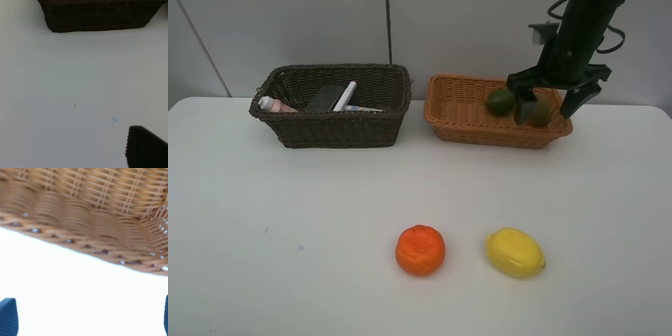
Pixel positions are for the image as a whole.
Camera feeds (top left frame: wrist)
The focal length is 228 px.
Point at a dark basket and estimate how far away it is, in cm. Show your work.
Pixel: (99, 15)
Edge pixels: (42, 9), (158, 9)
Size in the image = 158 − 42 = 116 px
True size ≈ 22.9 cm
Distance = focal length × true size / size in the image = 228 × 22.9 / 116 = 45.0 cm
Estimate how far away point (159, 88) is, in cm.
44.7
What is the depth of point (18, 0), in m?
0.613
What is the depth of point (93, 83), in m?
0.454
